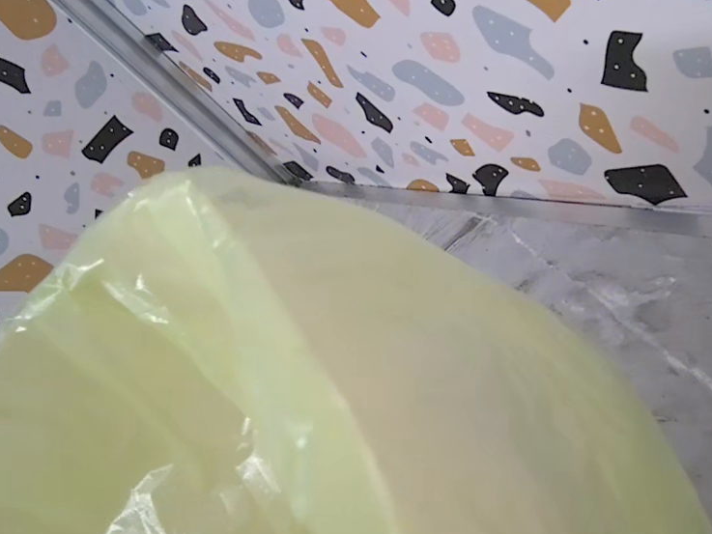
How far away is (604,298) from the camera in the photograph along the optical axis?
15.60 inches

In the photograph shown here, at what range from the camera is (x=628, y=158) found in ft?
1.358

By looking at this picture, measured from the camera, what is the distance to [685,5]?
30.0 cm

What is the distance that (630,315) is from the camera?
1.230 ft

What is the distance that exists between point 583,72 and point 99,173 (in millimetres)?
573

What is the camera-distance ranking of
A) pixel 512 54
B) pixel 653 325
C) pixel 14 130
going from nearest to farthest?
pixel 653 325
pixel 512 54
pixel 14 130

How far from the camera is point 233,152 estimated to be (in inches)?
32.74

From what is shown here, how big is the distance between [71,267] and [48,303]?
13mm

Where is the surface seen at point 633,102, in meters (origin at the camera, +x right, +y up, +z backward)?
(0.164, 0.090, -0.372)

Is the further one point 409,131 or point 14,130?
point 14,130

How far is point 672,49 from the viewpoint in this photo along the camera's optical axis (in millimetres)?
325

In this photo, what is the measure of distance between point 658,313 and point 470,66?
199 mm

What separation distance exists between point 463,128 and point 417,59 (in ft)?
0.211

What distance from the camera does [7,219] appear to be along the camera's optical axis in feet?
2.450

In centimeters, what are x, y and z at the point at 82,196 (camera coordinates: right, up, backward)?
(-28.8, 6.7, -77.7)

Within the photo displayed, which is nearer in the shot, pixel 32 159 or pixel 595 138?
pixel 595 138

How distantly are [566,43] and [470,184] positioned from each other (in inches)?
8.54

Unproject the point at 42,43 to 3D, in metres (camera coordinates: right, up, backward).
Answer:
(-0.306, 0.206, -0.743)

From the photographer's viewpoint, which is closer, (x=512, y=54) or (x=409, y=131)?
(x=512, y=54)

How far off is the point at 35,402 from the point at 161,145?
0.637 m

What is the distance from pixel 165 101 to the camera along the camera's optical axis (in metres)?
0.801

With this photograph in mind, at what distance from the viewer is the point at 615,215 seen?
1.430 feet

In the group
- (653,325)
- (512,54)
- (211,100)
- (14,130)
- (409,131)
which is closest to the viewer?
(653,325)
